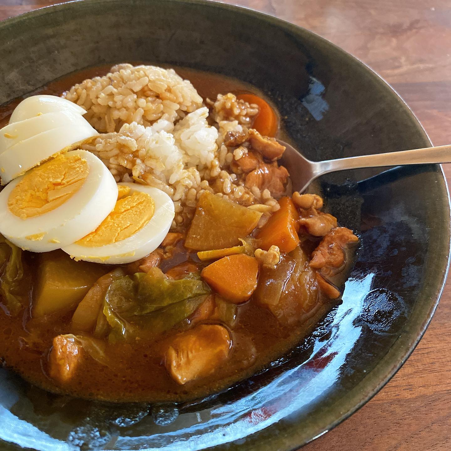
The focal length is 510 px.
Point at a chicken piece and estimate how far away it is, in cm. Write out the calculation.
Location: (197, 352)
Opposite edges: (168, 372), (228, 332)
Size in the image = √((228 − 168)² + (372 − 332)²) = 72 px
Real size ≈ 2.9 cm
Depth = focal length × real size / size in the image = 510 × 2.9 / 72 = 20.5 cm
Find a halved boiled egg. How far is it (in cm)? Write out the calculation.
Location: (128, 227)
Opposite edges: (75, 259), (169, 197)
Size in the image = √((169 − 75)² + (259 − 197)²) = 113 px
Real size ≈ 4.9 cm
Depth = focal length × real size / size in the image = 510 × 4.9 / 113 = 22.1 cm
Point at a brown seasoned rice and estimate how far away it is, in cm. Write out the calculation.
Location: (169, 137)
Opposite edges: (80, 83), (277, 206)
Size in the image = √((277 − 80)² + (206 − 83)²) = 232 px
Real size ≈ 12.1 cm
Depth = focal length × real size / size in the image = 510 × 12.1 / 232 = 26.6 cm
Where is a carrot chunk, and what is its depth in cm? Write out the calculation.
Location: (233, 277)
Opposite edges: (202, 277), (256, 277)
Size in the image = 256 − 202 = 54 px
Real size ≈ 2.4 cm
Depth = focal length × real size / size in the image = 510 × 2.4 / 54 = 22.7 cm
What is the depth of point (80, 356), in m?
0.207
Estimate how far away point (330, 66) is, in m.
0.272
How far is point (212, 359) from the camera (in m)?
0.208
